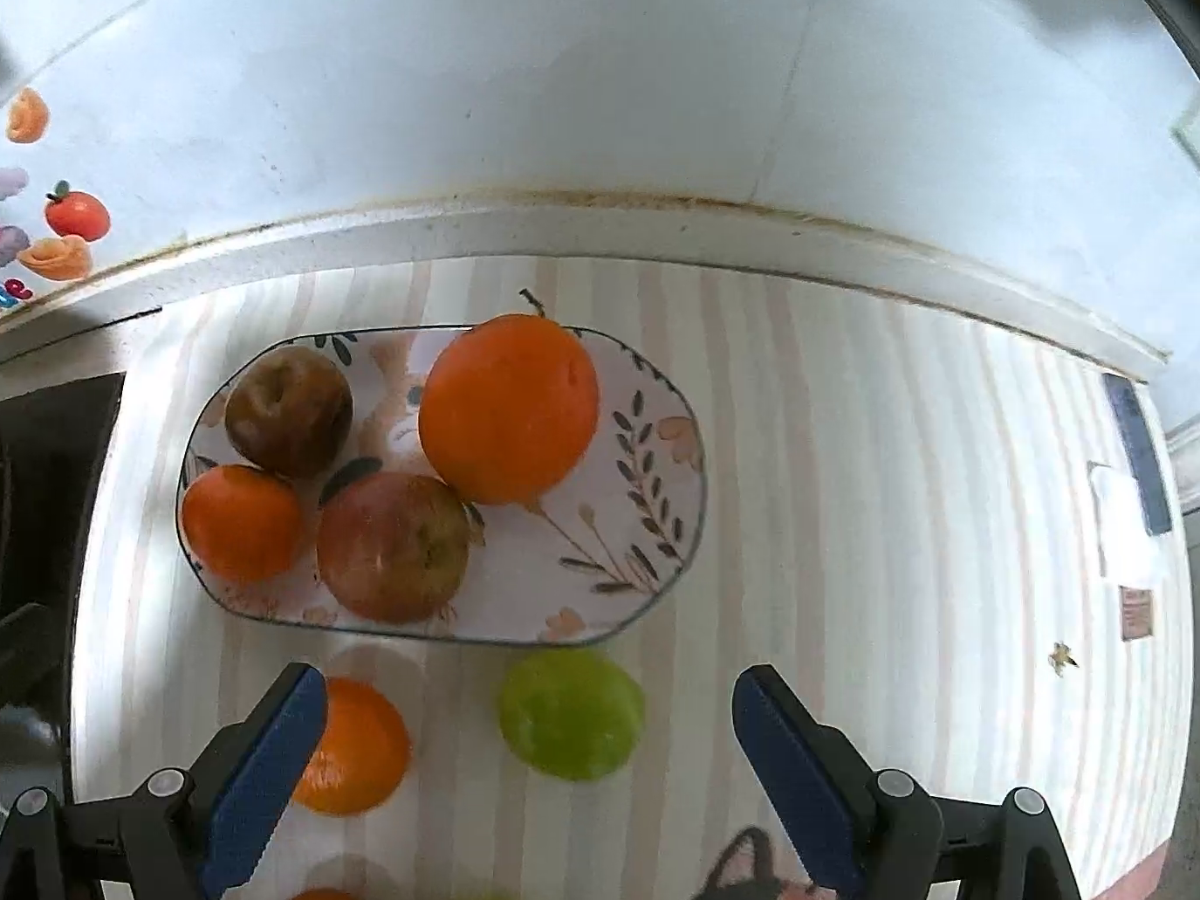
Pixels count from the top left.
Query: Taking the top-left corner as the origin, which would have the maximum y pixel coordinate, the brownish apple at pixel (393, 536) or the green fruit at pixel (567, 705)?
Result: the green fruit
Query: Which image half, right or left, should the arm drop a lid in so it is on the other side from the brownish apple?
Result: right
